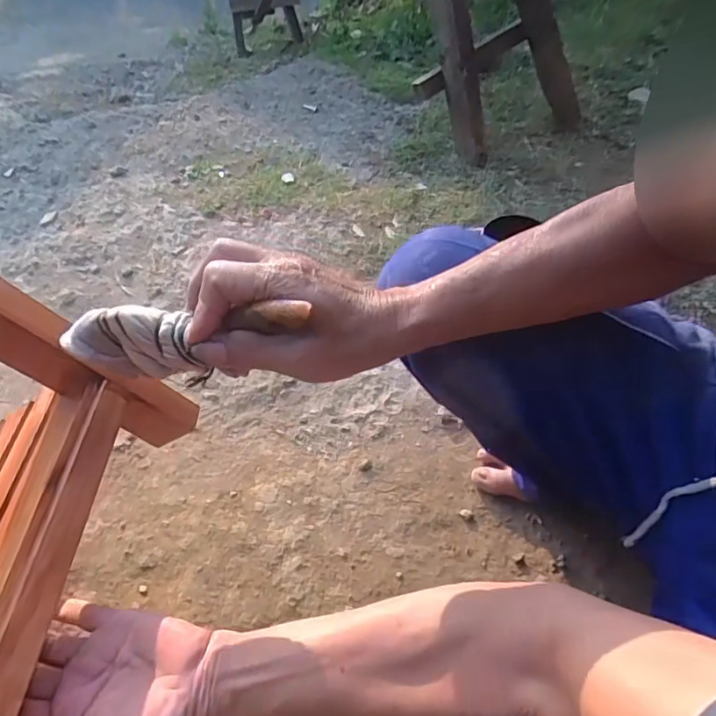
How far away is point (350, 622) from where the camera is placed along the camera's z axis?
0.368 meters

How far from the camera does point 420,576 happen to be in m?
0.622

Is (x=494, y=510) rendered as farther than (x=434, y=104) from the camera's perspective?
No

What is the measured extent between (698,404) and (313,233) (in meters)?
0.742

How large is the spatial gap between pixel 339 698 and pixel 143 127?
1.545 m

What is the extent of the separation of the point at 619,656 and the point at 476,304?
0.211 m

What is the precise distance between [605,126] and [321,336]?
4.023 feet

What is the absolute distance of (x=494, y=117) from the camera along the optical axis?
1.339m

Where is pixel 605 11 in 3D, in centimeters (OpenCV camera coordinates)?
(69.5, -97.1, 154.6)

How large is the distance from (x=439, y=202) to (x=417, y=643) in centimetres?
89.2

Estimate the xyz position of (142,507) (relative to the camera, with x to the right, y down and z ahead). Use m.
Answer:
(-0.277, 0.192, 0.708)

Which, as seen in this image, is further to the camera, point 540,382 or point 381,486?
point 381,486

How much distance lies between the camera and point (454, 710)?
1.073 ft

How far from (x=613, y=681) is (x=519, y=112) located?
136.2 centimetres

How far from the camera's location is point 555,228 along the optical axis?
0.370 m

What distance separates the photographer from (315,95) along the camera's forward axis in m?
1.592

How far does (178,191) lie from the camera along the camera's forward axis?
1.224m

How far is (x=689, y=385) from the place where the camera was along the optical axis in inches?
17.93

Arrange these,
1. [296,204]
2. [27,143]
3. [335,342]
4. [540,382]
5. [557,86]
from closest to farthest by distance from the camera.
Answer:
[335,342]
[540,382]
[296,204]
[557,86]
[27,143]

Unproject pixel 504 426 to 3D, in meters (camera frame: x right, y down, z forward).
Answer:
(0.132, 0.061, 0.498)

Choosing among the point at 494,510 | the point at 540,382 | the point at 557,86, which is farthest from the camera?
the point at 557,86

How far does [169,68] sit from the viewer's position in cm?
239.6
